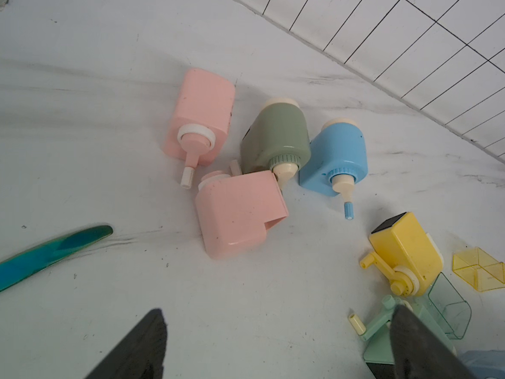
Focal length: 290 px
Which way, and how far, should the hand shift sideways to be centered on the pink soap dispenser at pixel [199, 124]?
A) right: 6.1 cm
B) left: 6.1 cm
B)
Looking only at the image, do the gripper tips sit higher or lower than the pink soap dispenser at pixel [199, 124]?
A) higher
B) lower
B)
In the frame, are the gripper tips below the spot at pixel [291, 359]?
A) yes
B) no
B)
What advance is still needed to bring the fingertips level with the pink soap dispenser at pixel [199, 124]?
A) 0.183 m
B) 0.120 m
A)
